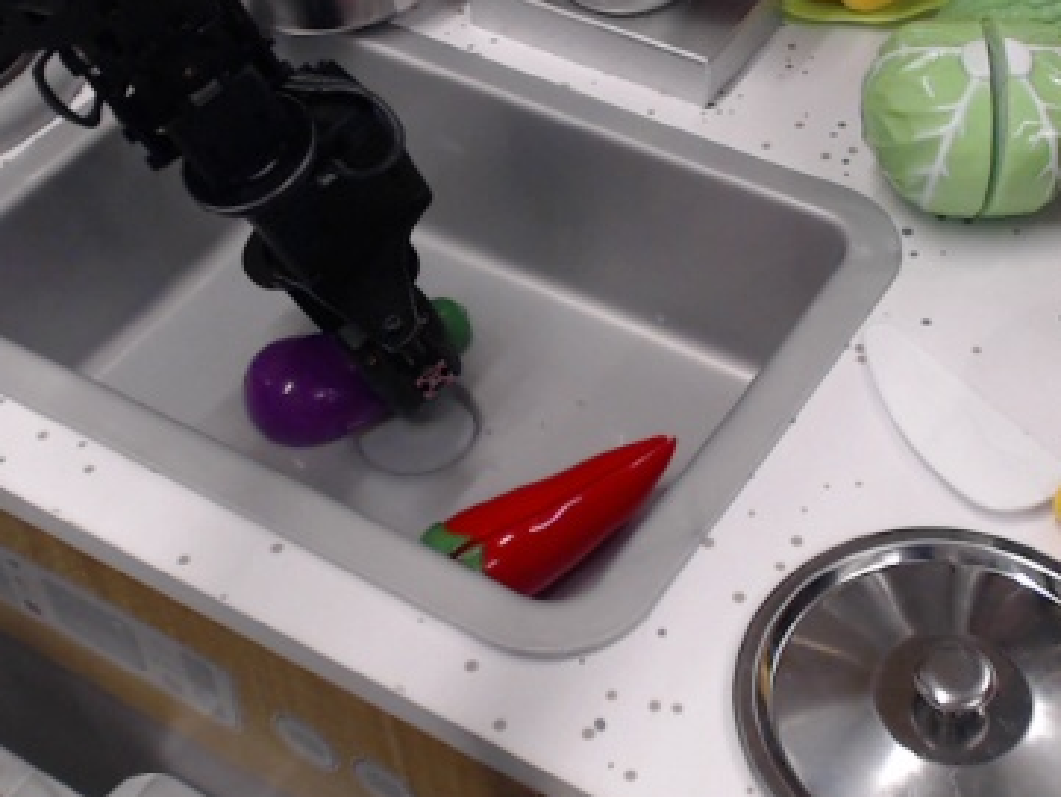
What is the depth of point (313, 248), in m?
0.508
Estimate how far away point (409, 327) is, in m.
0.499
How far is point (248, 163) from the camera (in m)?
0.482
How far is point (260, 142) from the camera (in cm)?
48.0
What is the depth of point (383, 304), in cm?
50.7
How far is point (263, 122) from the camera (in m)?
0.477
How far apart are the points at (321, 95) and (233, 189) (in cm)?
3.8
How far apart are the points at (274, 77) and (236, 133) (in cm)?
2.1
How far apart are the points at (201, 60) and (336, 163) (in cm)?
4.9
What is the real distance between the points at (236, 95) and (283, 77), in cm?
2.0
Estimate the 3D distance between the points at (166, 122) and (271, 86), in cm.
3.5
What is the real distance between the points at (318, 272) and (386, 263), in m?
0.019
